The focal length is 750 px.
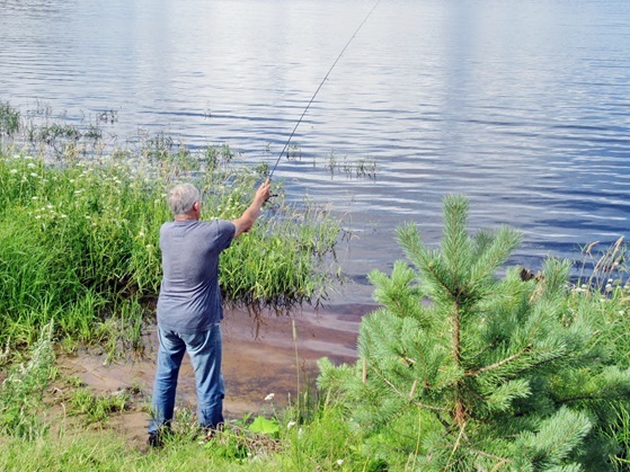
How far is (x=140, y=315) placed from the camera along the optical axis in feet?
30.4

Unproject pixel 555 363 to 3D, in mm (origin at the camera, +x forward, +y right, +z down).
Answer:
(3681, 1141, 605)

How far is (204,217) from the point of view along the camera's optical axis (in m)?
11.3

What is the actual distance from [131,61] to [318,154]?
20.4 metres

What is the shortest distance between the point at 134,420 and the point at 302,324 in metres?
3.44

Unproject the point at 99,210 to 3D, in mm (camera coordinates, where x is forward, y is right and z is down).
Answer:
(10484, -3031, -364)

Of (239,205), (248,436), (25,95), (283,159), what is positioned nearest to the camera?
(248,436)

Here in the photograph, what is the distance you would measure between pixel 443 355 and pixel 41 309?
613 centimetres

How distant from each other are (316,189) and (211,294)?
10.8 metres

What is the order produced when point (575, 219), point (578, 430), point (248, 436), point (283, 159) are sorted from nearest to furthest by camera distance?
point (578, 430), point (248, 436), point (575, 219), point (283, 159)

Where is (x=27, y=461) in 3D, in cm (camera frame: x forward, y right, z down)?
(429, -164, 129)

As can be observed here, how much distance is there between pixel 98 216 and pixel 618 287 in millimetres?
6540

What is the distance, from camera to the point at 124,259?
10079 millimetres

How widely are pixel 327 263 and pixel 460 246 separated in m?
8.68

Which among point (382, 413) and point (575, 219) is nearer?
point (382, 413)

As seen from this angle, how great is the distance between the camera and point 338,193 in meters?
16.7

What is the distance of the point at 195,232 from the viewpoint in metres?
5.99

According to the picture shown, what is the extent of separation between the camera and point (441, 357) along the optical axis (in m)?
3.66

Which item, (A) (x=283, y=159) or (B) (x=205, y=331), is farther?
(A) (x=283, y=159)

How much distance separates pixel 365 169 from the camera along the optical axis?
60.7 feet

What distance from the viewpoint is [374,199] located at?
53.4ft

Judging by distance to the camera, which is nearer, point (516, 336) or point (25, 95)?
point (516, 336)

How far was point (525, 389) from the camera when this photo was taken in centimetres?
361
